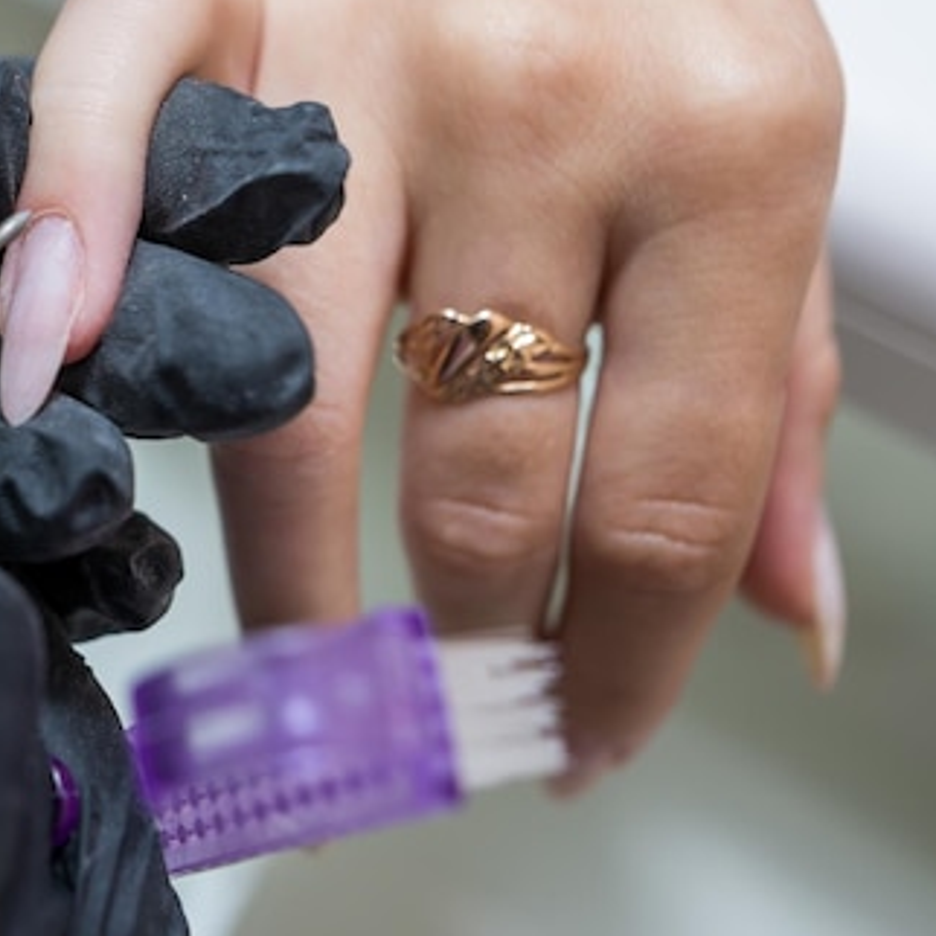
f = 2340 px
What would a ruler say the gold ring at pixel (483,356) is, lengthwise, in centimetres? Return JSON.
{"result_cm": 2.0}

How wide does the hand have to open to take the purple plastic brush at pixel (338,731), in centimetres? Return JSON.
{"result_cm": 1.8}

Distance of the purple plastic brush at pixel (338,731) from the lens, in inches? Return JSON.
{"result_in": 8.0}

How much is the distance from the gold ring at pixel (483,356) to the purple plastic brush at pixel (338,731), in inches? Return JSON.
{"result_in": 2.5}

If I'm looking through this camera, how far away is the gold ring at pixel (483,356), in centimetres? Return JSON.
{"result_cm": 25.3}

